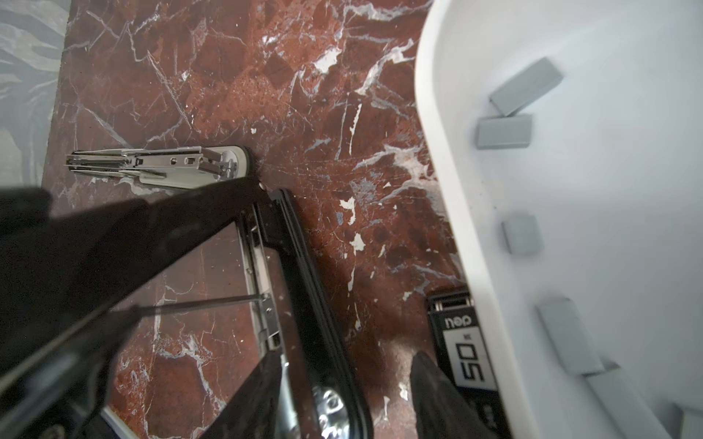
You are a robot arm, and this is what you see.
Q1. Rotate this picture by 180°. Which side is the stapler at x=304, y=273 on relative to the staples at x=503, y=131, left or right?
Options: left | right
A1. right

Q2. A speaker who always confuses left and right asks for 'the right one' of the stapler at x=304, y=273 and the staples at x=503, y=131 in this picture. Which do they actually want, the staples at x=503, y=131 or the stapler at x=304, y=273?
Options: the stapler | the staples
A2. the stapler

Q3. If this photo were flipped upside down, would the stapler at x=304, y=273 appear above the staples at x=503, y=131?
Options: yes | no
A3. yes

